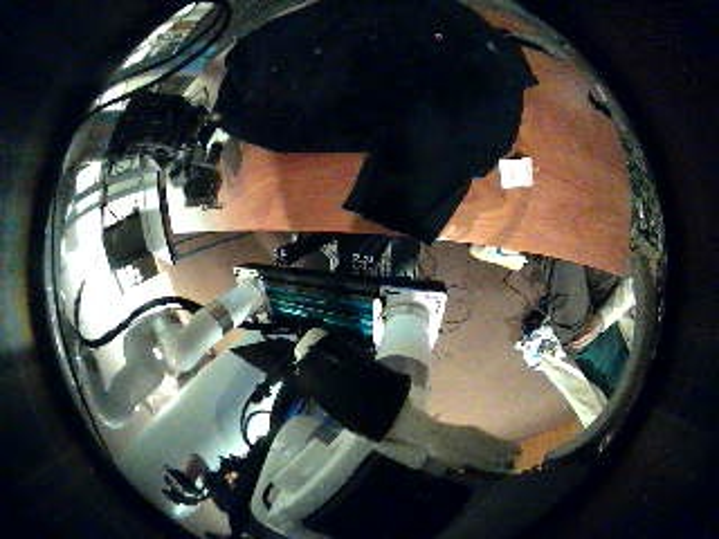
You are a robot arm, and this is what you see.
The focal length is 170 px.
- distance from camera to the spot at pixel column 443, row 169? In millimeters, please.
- 178mm.
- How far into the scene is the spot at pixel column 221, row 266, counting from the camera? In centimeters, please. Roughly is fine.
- 178cm.
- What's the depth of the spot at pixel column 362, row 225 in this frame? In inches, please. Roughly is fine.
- 10in.
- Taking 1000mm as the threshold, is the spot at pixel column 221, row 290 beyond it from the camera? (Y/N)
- Y.
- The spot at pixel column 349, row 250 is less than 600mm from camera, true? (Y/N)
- N.
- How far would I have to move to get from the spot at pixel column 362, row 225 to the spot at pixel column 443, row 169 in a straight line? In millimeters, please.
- 135mm.
